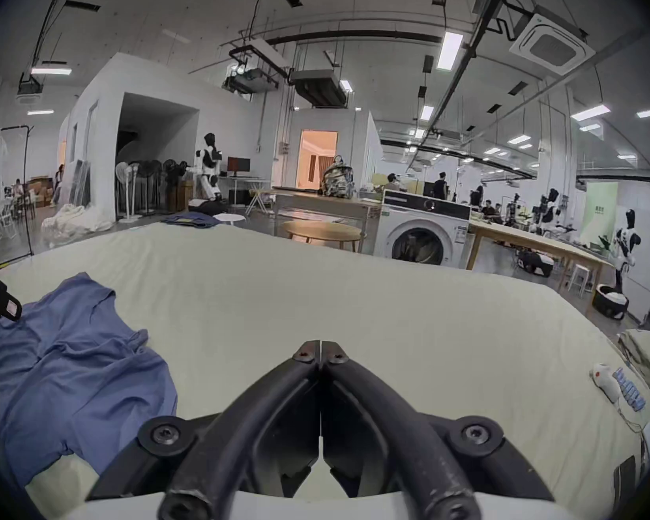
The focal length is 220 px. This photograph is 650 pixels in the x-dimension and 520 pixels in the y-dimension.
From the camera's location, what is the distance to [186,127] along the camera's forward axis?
391.2 centimetres

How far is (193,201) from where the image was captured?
3428 millimetres

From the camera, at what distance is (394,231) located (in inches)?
54.88

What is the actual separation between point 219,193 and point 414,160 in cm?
699.9

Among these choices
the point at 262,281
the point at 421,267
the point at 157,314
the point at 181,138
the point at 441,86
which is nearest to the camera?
the point at 157,314

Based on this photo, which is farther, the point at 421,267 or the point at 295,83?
the point at 295,83

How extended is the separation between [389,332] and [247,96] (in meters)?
7.338

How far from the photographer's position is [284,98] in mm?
5266

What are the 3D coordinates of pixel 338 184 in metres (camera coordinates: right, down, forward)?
(0.099, -0.559, 1.607)

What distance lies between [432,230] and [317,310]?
3.671 feet

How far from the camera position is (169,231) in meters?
0.835

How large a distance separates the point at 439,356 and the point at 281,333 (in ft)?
1.004

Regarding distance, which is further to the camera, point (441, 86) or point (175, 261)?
point (441, 86)

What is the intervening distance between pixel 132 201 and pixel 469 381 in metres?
4.749

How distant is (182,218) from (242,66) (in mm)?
5660

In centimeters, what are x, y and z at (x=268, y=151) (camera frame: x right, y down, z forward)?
(-159.3, -302.0, 566.5)

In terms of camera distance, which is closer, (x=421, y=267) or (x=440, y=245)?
(x=421, y=267)

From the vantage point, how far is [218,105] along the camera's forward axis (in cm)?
420.9

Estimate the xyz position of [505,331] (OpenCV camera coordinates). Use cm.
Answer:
(46.4, 19.3, 43.9)

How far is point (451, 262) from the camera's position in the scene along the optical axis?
1.349 m

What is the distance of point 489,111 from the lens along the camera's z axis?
585.6 centimetres

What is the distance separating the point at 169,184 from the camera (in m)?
3.775

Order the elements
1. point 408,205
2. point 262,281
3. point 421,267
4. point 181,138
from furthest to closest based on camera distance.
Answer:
point 181,138 → point 408,205 → point 421,267 → point 262,281
